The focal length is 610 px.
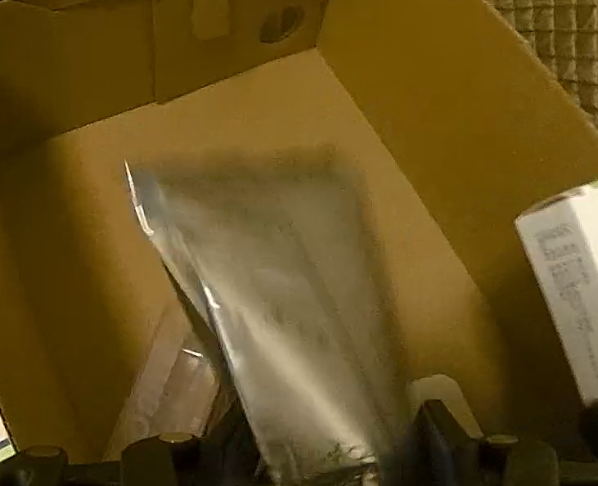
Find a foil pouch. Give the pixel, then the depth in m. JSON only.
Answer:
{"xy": [272, 300], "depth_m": 0.117}

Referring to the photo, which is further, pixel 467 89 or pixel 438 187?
pixel 438 187

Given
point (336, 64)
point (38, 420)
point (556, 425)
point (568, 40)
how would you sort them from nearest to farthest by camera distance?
point (38, 420)
point (556, 425)
point (336, 64)
point (568, 40)

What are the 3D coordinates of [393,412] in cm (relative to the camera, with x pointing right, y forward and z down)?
(1.9, 11.8, 3.4)

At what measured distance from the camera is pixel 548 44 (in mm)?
620

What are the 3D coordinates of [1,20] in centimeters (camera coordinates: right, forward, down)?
(-12.6, 22.3, -9.3)

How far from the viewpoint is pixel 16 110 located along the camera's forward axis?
27.7 cm

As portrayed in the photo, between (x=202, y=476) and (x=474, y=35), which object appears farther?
(x=474, y=35)

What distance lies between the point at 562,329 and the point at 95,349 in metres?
0.202

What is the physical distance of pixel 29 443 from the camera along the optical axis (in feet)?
0.460

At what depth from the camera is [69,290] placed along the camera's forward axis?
0.277 m

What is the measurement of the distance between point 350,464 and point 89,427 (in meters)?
0.177

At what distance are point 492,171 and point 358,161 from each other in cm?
8.8

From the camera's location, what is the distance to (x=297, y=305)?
11.7 centimetres

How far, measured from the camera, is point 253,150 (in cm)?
32.7

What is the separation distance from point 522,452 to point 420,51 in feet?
0.735

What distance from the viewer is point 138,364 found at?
10.51 inches

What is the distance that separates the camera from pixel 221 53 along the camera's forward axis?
320mm
